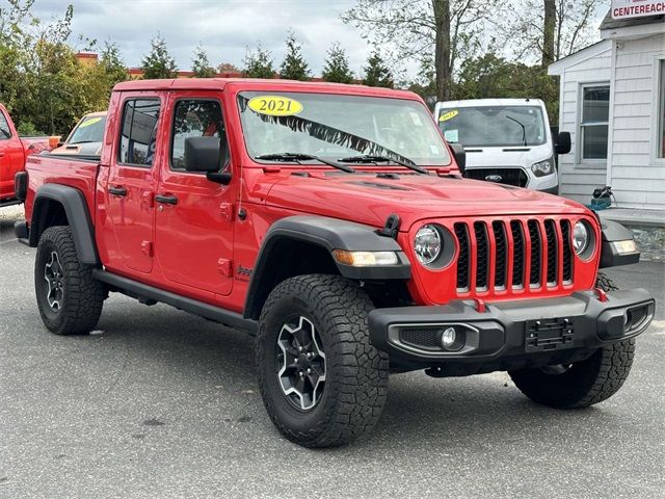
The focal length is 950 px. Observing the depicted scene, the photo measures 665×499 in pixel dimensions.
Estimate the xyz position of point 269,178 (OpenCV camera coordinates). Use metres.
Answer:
(-0.35, -0.40, 5.27)

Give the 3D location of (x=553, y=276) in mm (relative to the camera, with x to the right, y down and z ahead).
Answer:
(1112, 133, 4781)

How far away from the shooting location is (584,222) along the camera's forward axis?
16.3ft

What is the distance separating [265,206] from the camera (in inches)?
201

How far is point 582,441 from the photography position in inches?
192

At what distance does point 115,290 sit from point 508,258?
342cm

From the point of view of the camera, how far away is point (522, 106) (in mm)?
14672

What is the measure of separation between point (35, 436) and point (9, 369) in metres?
1.53

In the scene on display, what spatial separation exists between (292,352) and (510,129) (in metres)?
10.2

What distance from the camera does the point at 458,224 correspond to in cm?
450

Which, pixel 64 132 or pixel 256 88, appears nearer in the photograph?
pixel 256 88

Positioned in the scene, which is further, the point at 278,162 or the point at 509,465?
the point at 278,162

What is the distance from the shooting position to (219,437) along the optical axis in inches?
191

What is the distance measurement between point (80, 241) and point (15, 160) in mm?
8288

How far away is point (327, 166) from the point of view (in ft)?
18.2

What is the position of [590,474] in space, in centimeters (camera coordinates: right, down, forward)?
(119, 103, 436)

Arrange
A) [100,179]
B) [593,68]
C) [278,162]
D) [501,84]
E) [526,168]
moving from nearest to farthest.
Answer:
1. [278,162]
2. [100,179]
3. [526,168]
4. [593,68]
5. [501,84]

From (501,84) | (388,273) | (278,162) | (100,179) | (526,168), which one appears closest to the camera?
(388,273)

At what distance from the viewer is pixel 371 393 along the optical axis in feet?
14.4

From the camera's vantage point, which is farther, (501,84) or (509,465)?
(501,84)

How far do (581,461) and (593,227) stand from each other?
1.22 m

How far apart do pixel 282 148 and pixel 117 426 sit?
5.97 ft

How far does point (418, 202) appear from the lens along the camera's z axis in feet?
15.0
